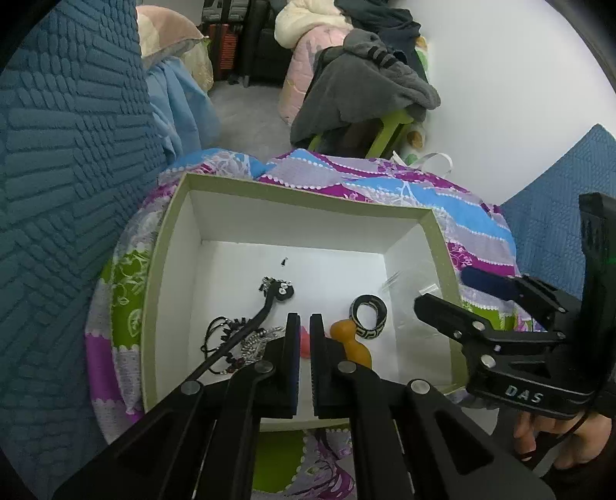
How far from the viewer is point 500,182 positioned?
0.495 metres

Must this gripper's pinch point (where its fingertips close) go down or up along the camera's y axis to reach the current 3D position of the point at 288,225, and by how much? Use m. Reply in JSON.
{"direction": "up", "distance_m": 0.068}

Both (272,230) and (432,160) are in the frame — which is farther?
(432,160)

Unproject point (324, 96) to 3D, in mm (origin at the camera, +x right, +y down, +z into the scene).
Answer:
(69, -537, 654)

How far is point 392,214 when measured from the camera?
0.707ft

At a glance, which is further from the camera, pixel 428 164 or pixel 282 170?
pixel 428 164

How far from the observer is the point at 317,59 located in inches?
24.58

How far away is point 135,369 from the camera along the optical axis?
98 mm

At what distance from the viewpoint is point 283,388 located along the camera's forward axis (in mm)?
70

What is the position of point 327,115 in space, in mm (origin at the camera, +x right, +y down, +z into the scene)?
(78, -478, 686)

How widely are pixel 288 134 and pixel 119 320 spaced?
1.129 metres

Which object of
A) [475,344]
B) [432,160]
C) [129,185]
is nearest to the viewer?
[475,344]

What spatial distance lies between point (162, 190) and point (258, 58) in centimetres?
136.9

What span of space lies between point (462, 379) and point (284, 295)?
0.198m

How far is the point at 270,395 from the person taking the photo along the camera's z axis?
0.066 meters

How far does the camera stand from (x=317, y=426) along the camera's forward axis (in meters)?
0.117

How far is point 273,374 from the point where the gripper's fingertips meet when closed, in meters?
0.056

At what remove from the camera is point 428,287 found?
22.2 centimetres

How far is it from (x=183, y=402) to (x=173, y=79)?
1.379ft

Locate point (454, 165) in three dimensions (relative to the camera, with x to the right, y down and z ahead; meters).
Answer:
(0.541, -0.333, 0.677)

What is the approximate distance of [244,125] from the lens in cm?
100.2

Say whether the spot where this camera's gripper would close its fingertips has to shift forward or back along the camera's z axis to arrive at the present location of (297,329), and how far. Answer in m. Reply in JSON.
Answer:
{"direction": "back", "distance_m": 0.027}

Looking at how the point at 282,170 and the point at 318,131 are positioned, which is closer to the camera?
the point at 282,170

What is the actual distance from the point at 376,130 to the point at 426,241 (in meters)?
0.661

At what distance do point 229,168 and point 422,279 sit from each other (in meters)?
0.248

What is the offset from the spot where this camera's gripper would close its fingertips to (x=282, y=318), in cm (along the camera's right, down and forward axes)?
(-2.2, 2.8, 11.5)

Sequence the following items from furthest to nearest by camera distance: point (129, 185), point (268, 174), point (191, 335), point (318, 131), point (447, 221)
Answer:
point (318, 131)
point (447, 221)
point (268, 174)
point (191, 335)
point (129, 185)
